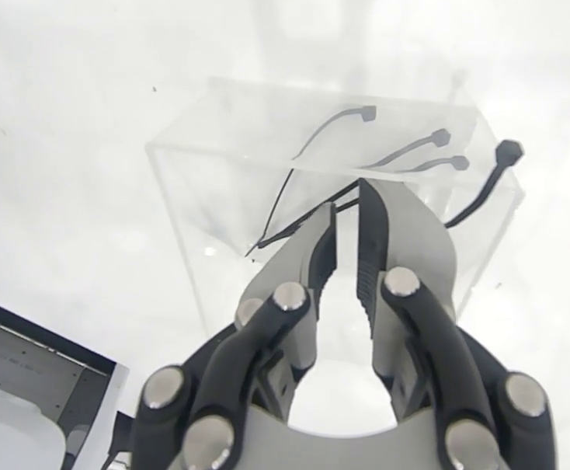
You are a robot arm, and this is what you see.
Between pixel (248,159) and pixel (225,302), how much farther out is the latter? (Unit: centimetres) Return JSON. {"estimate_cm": 8.2}
Between pixel (233,67) and pixel (223,307), how much farther out is the latter? (Unit: centimetres) Return JSON. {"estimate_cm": 10.6}
Between pixel (13,57) and pixel (74,292), how much farther out is the latter? (Unit: centimetres) Return JSON. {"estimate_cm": 10.7}
please estimate depth for pixel (396,280)
(Unit: centimetres) Return JSON. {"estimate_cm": 8.2}
How far is pixel (13,57) away from pixel (248,159)? (Unit: centimetres) Return JSON. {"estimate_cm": 8.8}
How far is pixel (74,292) located from pixel (233,67)? (Unit: centimetres) Return JSON. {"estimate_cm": 19.0}
